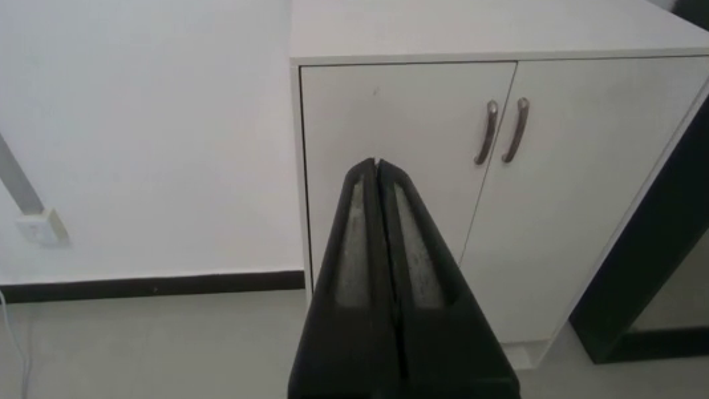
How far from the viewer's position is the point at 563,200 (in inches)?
28.36

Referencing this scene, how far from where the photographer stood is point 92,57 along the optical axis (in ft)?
2.550

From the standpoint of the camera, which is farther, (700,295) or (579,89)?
(700,295)

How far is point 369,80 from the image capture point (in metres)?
0.522

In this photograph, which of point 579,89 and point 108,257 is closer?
point 579,89

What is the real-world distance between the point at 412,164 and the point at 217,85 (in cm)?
44.9

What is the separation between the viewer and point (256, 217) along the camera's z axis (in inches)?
42.57

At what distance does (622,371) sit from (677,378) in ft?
0.465

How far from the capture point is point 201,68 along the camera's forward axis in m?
0.815

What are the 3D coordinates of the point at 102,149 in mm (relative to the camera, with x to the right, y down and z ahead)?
(-536, -106, 905)

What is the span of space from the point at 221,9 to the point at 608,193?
728 mm

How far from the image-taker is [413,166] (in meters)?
0.623

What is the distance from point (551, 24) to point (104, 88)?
0.786 m

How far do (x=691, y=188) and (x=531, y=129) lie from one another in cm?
44.1

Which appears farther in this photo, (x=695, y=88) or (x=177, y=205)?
(x=177, y=205)

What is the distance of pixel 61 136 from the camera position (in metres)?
0.872

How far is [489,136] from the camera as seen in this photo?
59.3 centimetres

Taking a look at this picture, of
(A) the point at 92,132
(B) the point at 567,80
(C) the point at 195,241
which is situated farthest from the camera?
(C) the point at 195,241

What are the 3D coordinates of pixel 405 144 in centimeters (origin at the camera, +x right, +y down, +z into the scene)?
(6.9, -7.5, 59.5)

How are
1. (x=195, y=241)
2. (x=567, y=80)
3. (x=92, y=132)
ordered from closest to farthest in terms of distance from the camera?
(x=567, y=80) → (x=92, y=132) → (x=195, y=241)

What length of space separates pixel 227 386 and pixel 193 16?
33.46 inches

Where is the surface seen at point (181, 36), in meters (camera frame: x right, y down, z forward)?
(-0.314, -0.295, 0.772)

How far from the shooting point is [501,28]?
58.5cm
